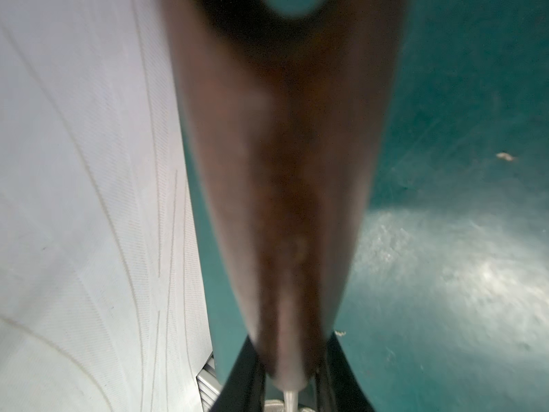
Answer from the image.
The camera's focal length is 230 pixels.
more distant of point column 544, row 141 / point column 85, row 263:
point column 85, row 263
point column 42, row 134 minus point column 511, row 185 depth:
0.06 meters
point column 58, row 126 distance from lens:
0.14 meters
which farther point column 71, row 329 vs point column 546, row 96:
point column 71, row 329
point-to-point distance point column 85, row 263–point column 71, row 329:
0.05 meters
